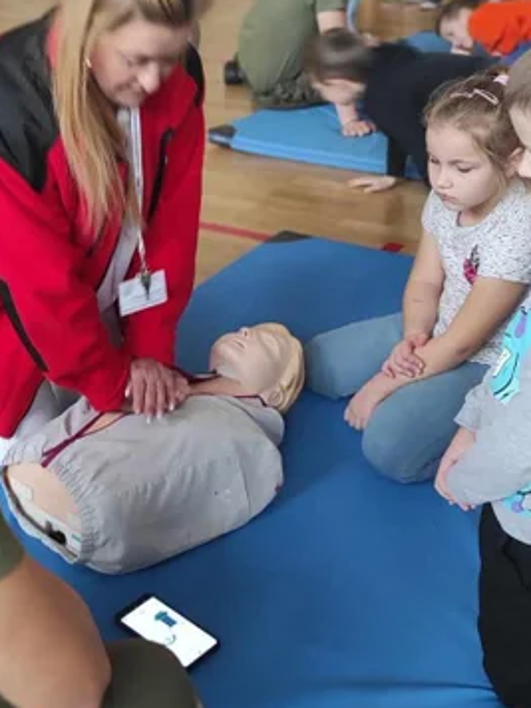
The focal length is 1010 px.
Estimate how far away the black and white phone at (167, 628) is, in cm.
156.7
